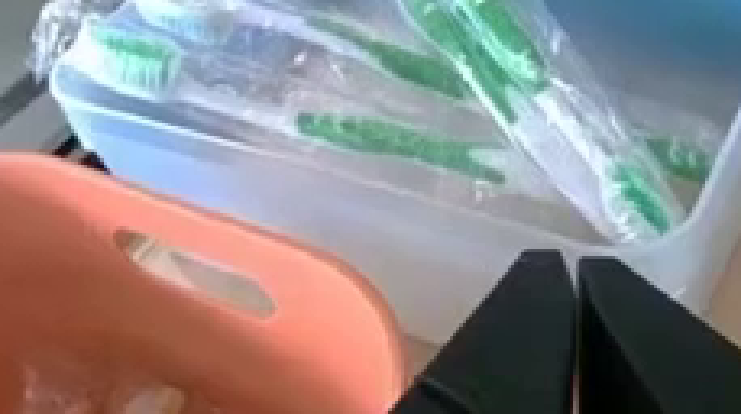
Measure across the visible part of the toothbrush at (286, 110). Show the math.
Real size ≈ 13.4 cm
Opposite edges: (79, 44), (547, 194)
Apparent size = √((547 - 79)² + (194 - 44)²) = 491 px
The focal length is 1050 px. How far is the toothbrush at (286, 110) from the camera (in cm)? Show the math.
Depth = focal length · real size / apparent size = 1050 · 13.4 / 491 = 28.7 cm
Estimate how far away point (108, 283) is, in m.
0.249
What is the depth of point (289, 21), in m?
0.307
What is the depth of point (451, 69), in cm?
30.4
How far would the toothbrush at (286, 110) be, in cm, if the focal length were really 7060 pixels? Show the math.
Depth = focal length · real size / apparent size = 7060 · 13.4 / 491 = 192.7 cm
